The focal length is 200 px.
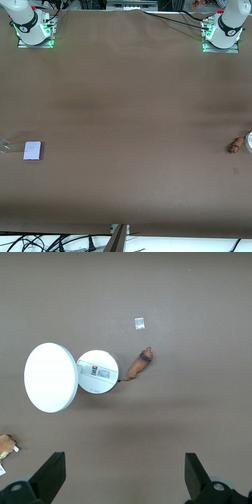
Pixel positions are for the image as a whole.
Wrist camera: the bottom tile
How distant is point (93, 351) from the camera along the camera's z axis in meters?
0.543

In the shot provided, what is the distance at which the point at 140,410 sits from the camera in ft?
1.917

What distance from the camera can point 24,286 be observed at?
1.893 ft

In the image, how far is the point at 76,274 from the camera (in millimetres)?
561

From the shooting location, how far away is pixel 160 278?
0.542m

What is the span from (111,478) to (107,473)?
0.91 inches

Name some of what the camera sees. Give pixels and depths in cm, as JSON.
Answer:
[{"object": "table", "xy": [125, 472], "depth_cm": 60.8}]

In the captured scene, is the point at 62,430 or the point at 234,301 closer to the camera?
the point at 234,301

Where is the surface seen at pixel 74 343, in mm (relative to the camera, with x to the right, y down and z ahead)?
(-143, -95, 581)

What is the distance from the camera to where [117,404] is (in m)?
0.588

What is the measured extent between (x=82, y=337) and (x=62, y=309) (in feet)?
0.310

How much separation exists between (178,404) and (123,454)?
22.3cm

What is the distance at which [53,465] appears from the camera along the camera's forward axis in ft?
0.435

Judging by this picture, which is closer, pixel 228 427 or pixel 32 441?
pixel 228 427

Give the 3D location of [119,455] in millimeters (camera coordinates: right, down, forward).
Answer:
(-17, 230, 604)

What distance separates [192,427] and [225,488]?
1.660 feet

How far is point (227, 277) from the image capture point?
1.725ft

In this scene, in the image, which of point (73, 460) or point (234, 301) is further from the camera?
point (73, 460)
